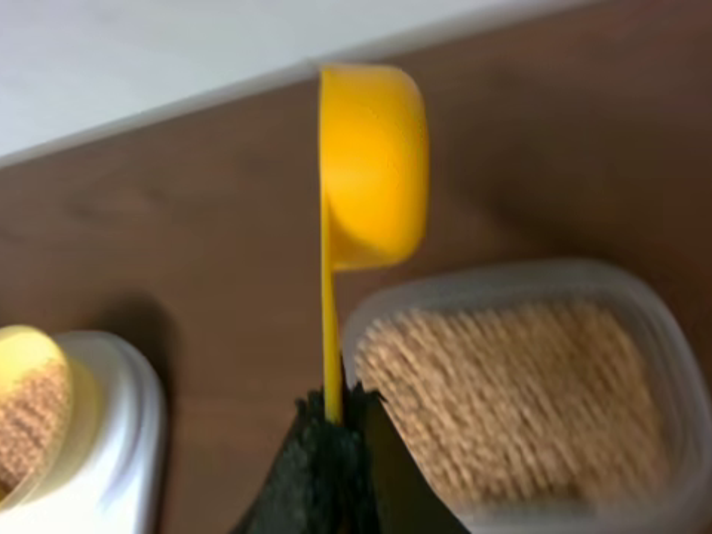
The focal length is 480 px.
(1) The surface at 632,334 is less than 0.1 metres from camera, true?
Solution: no
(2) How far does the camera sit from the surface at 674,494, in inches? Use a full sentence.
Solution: The camera sees the surface at 674,494 at a depth of 7.8 inches.
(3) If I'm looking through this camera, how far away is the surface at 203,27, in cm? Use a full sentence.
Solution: The surface at 203,27 sits 42.8 centimetres from the camera.
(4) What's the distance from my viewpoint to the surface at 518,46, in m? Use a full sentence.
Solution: Relative to the camera, the surface at 518,46 sits at a depth of 0.414 metres.
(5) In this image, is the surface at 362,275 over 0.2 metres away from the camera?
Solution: yes
